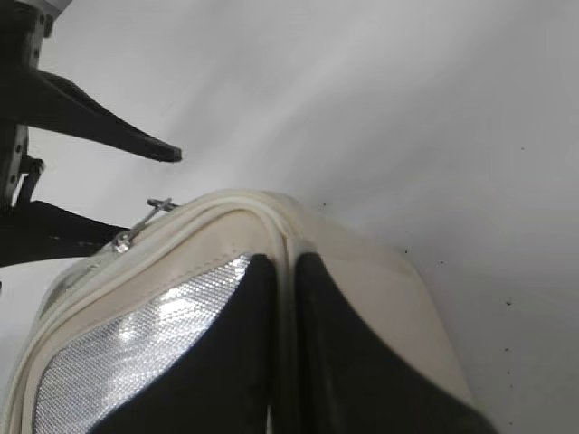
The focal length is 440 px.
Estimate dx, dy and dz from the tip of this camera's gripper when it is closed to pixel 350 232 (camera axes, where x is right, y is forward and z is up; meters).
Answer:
(0.034, 0.124, 0.008)

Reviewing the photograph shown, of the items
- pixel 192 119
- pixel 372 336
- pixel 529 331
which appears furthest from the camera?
pixel 192 119

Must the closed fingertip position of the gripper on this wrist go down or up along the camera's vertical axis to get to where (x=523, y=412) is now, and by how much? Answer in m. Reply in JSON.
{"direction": "down", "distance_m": 0.067}

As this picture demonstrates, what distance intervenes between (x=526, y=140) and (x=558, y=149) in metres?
0.014

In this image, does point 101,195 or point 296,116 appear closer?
point 296,116

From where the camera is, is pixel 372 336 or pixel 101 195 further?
pixel 101 195

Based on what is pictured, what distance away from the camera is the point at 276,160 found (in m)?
0.287

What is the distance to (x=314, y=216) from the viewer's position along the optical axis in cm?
25.7

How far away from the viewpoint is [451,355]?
0.208 meters

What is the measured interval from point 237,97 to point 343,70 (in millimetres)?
82

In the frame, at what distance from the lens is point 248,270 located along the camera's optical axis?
0.353 feet

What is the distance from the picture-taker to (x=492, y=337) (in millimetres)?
205

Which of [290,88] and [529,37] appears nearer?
[529,37]

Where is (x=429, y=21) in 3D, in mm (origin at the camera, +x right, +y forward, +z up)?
(76, 248, 100)

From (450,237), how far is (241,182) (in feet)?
0.460

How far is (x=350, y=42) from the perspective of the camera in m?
0.273

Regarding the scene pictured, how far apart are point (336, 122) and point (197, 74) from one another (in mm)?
132

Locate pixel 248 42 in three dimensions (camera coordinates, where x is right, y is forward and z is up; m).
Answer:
(-0.031, 0.318, 0.112)

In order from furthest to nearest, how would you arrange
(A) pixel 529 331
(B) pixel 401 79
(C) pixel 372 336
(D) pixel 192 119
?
(D) pixel 192 119, (B) pixel 401 79, (A) pixel 529 331, (C) pixel 372 336

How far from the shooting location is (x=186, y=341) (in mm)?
138

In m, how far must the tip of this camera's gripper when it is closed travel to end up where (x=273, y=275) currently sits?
0.017

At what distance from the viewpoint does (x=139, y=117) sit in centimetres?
36.8

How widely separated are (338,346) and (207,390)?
0.024 meters

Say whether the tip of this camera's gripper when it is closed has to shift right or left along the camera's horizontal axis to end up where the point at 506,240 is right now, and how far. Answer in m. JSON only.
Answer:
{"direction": "right", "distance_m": 0.101}

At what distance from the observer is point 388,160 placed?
24.6 centimetres

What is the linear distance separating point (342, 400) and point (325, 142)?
218mm

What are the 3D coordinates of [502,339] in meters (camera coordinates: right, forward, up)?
(0.096, 0.203, -0.063)
